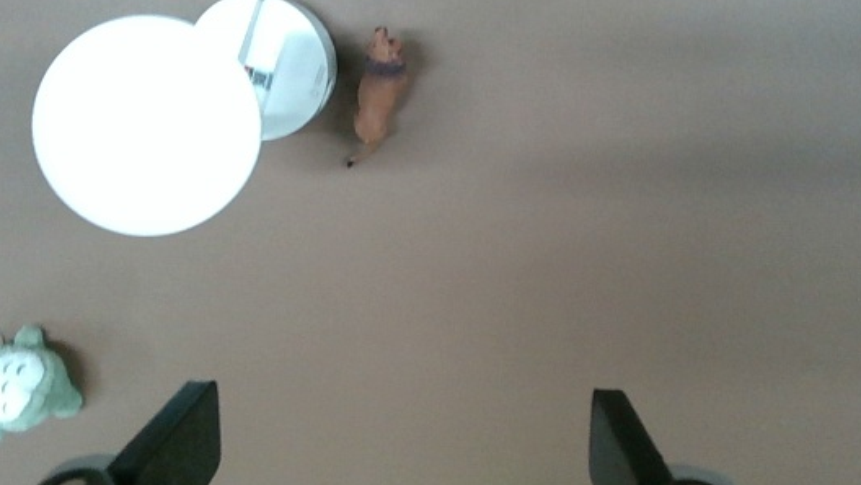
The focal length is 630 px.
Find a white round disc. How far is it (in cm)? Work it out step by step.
Location: (144, 120)
Edge pixels: (33, 125), (260, 125)
Apparent span = 260 - 33 = 227 px
Physical span ≈ 11.6 cm
Depth = focal length * physical span / apparent span = 630 * 11.6 / 227 = 32.2 cm
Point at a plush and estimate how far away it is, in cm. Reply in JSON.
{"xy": [13, 382], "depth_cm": 57.6}
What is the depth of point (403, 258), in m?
0.590
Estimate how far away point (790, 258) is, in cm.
57.8
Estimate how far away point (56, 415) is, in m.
0.625
